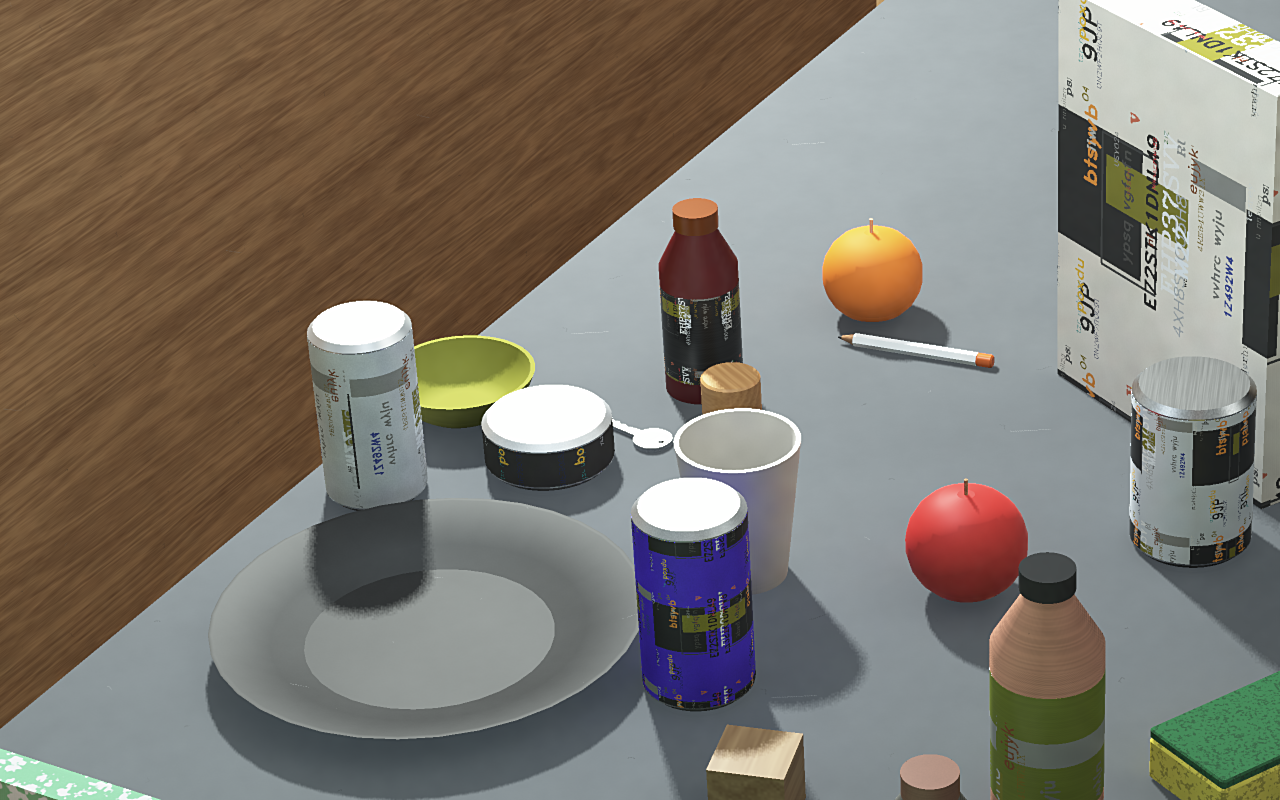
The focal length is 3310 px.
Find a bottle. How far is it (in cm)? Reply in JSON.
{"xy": [698, 299], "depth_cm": 217.3}
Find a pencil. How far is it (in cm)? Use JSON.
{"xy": [920, 350], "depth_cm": 224.7}
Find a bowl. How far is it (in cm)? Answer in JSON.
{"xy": [468, 377], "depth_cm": 224.8}
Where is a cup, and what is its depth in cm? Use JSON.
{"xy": [752, 471], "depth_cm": 195.0}
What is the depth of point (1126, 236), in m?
2.097
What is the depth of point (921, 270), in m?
2.282
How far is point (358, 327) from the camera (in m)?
2.076
